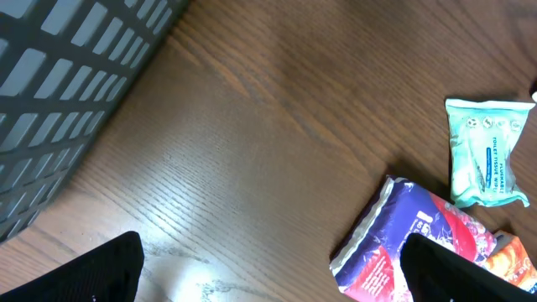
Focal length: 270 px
### How far is the green packet at pixel x=487, y=122 from the end of the gripper fingers? [cm] Tell me briefly.
Approximately 31.4 centimeters.

### Still short of the orange packet at pixel x=508, y=263 after the jaws advance 7 centimeters straight ahead?
yes

### Quick one: lateral offset from the jaws to the orange packet at pixel x=508, y=263? [cm] Tell me briefly.
Something like 27.0 centimeters right.

